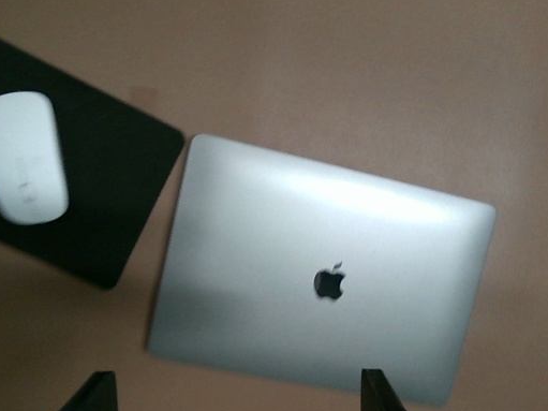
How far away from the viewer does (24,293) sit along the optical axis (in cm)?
36.6

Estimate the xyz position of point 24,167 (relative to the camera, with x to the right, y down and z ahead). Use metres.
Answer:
(-0.209, -0.031, 0.343)

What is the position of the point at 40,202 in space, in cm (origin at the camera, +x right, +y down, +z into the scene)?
(-19.9, -0.3, 34.8)

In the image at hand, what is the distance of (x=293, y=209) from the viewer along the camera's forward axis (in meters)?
0.388

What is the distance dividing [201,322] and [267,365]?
77 mm

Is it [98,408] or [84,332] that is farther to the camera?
[84,332]

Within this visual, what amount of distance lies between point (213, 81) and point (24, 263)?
23.7cm

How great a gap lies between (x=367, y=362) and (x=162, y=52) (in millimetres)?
349

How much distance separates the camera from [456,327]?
0.414 m

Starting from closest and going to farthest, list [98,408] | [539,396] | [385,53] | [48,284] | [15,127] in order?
1. [98,408]
2. [15,127]
3. [48,284]
4. [385,53]
5. [539,396]

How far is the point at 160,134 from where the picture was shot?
1.228 feet

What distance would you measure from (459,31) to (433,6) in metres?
0.034

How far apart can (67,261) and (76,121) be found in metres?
0.125

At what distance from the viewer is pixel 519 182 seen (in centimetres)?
42.2

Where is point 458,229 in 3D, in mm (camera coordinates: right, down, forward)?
(181, 23, 409)

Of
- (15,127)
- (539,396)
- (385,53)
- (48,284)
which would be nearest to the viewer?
(15,127)

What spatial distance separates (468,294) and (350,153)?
7.29 inches

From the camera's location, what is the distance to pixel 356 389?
1.328 feet

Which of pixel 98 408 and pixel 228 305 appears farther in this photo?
pixel 228 305

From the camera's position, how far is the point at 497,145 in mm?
417

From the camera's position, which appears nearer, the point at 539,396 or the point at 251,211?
the point at 251,211

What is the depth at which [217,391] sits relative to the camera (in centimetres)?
39.2

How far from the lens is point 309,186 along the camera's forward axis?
389mm
